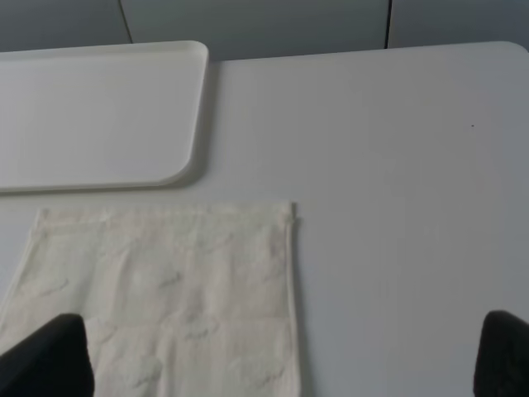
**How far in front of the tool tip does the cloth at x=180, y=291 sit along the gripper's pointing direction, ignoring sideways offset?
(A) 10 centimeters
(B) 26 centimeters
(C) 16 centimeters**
(B) 26 centimeters

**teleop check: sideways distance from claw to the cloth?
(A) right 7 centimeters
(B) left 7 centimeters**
(B) left 7 centimeters

